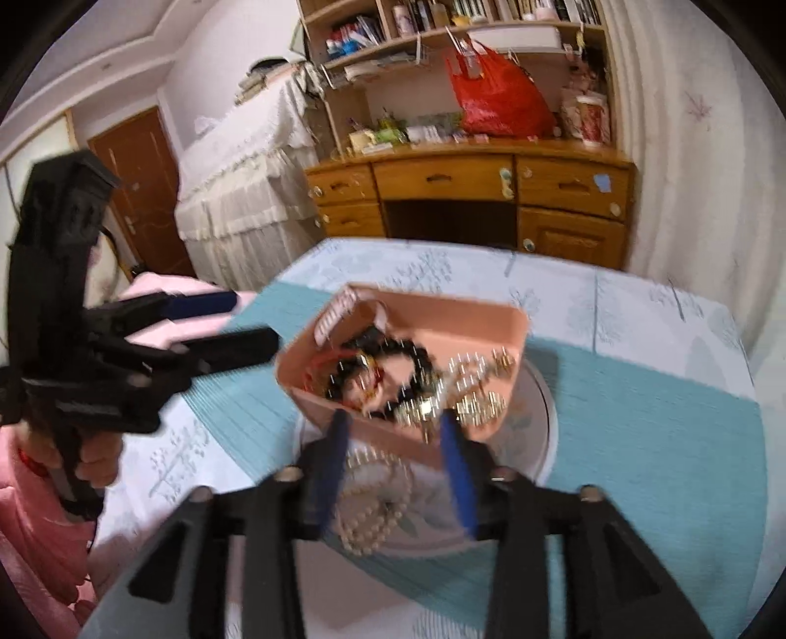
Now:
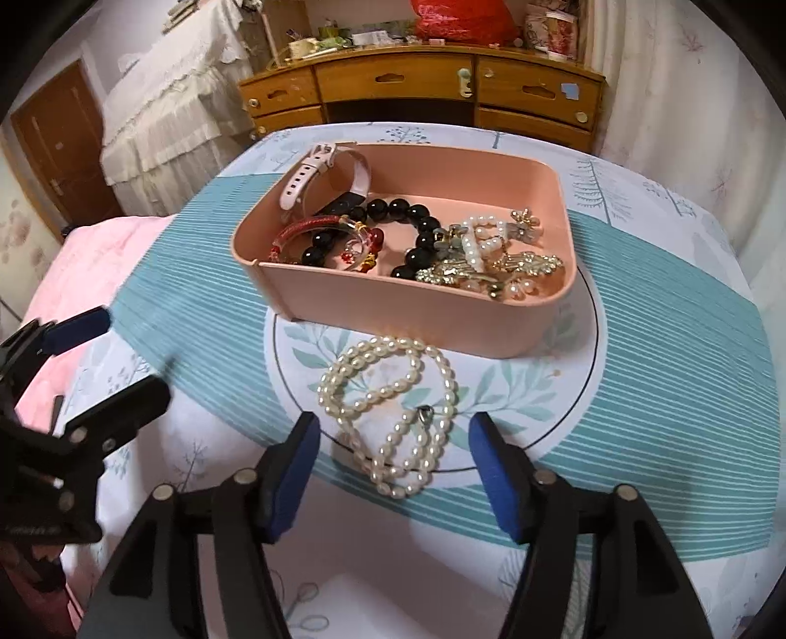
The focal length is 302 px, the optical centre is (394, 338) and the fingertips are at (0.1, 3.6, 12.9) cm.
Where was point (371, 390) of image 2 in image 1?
[356, 484]
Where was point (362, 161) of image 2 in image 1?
[381, 304]
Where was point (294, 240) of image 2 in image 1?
[323, 365]
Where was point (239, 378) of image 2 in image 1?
[274, 460]
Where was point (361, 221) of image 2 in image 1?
[374, 357]
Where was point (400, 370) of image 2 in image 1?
[378, 475]
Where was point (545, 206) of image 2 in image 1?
[520, 347]
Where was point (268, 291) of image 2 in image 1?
[298, 406]
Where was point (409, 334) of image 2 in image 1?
[389, 451]
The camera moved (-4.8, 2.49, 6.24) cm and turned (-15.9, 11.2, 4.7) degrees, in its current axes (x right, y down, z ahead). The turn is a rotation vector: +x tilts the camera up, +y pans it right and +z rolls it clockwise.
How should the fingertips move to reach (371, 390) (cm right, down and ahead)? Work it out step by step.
Match in image 1: (356, 484)
Lens distortion: small
With the camera's turn undone = (356, 484) rotated by (15.9, -11.2, -4.7) degrees = (308, 399)
Shift in x = 308 - 371 = -63 px
Pixels from centre = 308 - 394 = -86 px
Depth = (focal length × move right - pixels from centre × move ahead) / shift = (302 × (-4.8) - (-86) × 6.24) / (-63) = (-1449.6 - (-536.64)) / (-63) = -912.96 / (-63) = 14.5 cm
Right of the camera = (x - centre x) × depth / focal length = (371 - 394) × 14.5 / 302 = -1.1 cm
Down from the camera = (y - centre y) × depth / focal length = (390 - 338) × 14.5 / 302 = 2.5 cm
Offset = (right, down, depth) - fingertips = (-1.1, 2.5, 14.5) - (0.1, 3.6, 12.9) = (-1.2, -1.1, 1.6) cm
Would closing now pinch that exact spot? no
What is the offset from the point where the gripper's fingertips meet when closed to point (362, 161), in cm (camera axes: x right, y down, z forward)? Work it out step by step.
Match in image 1: (381, 304)
Lens distortion: too large to triangulate
Estimated depth ≈ 19.3 cm
Right of the camera ≈ -2.3 cm
Down from the camera ≈ -13.0 cm
Offset = (right, down, depth) - fingertips = (-2.3, -13.0, 19.3) - (0.1, 3.6, 12.9) = (-2.4, -16.6, 6.4) cm
Would closing now pinch that exact spot? no
